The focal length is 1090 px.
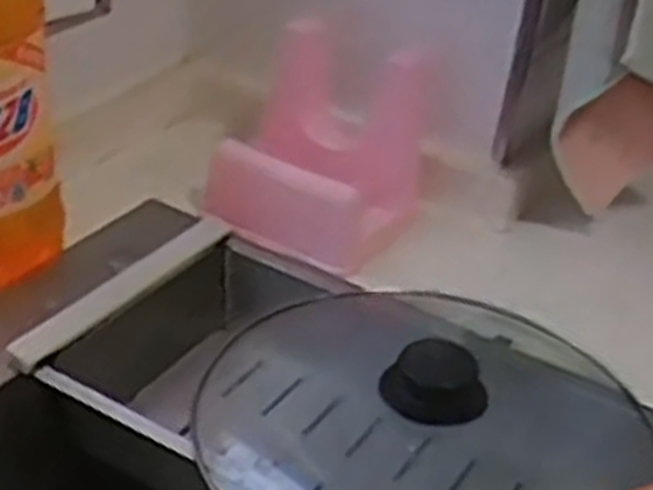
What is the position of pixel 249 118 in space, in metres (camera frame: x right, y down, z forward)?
(-0.065, -0.107, 0.930)

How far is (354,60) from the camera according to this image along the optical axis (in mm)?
796

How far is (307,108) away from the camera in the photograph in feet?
2.807

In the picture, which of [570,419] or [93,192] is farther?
[93,192]

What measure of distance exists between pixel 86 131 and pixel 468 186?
311 mm

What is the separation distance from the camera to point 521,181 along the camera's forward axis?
2.706 feet

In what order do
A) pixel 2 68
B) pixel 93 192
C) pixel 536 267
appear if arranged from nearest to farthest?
pixel 2 68 → pixel 536 267 → pixel 93 192

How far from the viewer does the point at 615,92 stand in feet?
2.481

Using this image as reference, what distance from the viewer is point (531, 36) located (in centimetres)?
79.8

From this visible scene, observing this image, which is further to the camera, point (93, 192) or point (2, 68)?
point (93, 192)

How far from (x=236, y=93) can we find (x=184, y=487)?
40.4cm

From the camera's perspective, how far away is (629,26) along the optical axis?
28.68 inches

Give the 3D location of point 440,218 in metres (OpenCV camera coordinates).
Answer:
(0.087, -0.020, 0.843)

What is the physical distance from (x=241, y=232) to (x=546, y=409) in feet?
0.821

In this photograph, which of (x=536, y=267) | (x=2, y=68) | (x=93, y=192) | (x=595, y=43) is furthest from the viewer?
(x=93, y=192)

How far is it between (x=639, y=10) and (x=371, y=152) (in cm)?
21.1

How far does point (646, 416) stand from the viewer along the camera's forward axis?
2.176ft

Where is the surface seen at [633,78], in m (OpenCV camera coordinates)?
(0.205, -0.111, 0.745)

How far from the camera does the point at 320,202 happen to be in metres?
0.757

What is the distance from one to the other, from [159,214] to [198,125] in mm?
133

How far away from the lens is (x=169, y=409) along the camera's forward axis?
720 mm

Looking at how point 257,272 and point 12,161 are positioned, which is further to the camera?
point 257,272

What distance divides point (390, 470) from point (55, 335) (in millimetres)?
222
